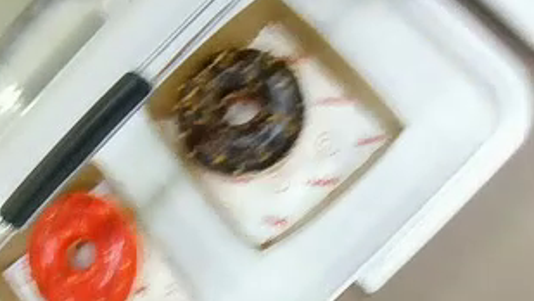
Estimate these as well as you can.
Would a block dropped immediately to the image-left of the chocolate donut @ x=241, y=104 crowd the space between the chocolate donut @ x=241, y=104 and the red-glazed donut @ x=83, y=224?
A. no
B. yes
B

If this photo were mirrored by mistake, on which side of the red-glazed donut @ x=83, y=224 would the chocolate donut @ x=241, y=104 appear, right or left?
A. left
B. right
A

